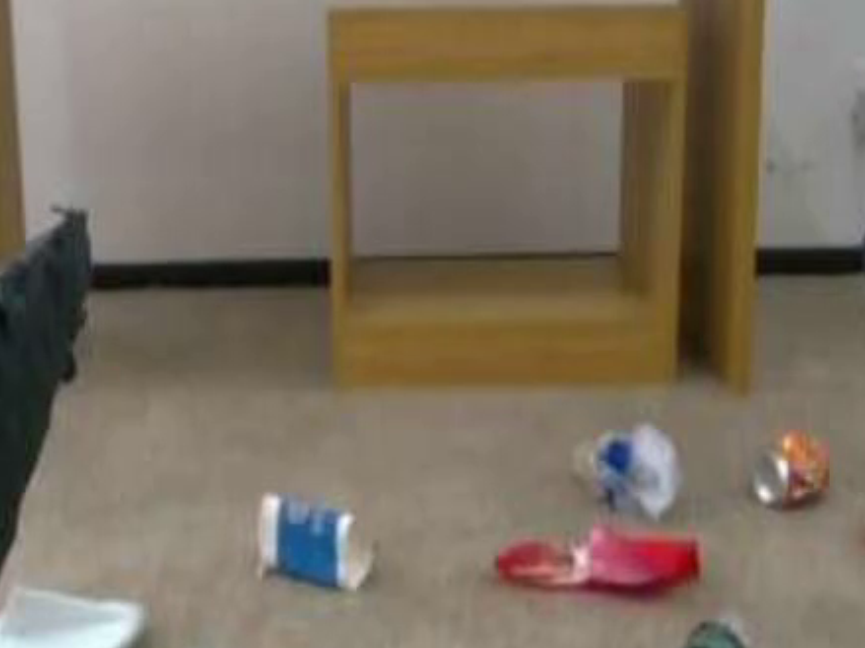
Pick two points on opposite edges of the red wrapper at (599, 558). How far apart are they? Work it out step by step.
Physical size ≈ 22.0 cm
Edges: (499, 554), (698, 563)
Apparent size = √((698 − 499)² + (563 − 554)²) = 199 px
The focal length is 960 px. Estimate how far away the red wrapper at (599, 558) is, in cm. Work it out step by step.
Depth = focal length × physical size / apparent size = 960 × 22.0 / 199 = 106.1 cm
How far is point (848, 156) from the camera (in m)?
2.185
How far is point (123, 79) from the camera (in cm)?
213.7
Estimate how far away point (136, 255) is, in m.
2.173
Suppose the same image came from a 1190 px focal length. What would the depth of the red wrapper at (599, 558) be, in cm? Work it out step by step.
Depth = focal length × physical size / apparent size = 1190 × 22.0 / 199 = 131.6 cm
